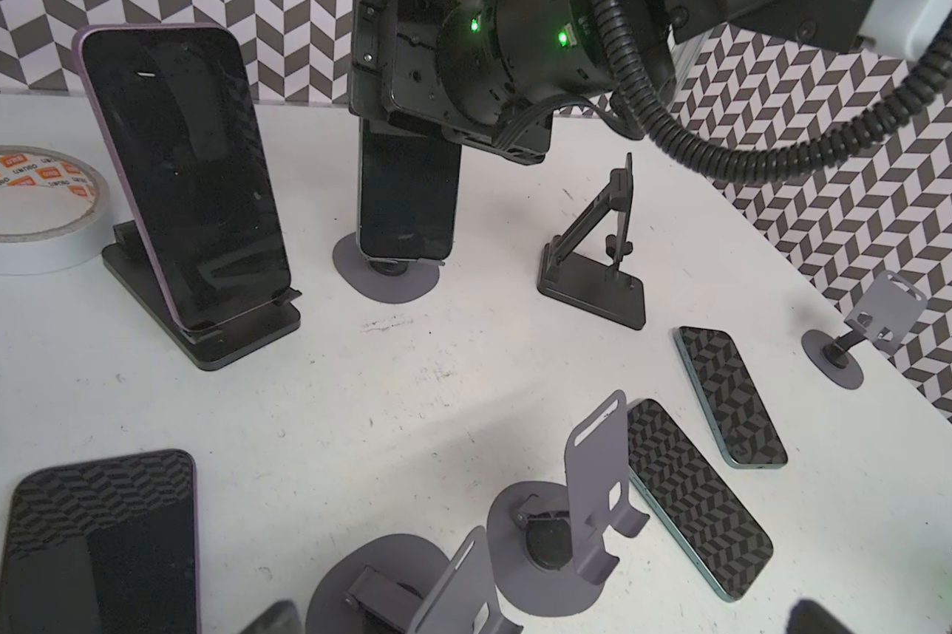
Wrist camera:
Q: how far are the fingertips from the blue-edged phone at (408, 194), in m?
Around 0.327 m.
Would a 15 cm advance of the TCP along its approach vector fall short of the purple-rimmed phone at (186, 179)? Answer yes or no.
Yes.
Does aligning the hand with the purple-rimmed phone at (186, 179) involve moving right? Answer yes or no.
No.
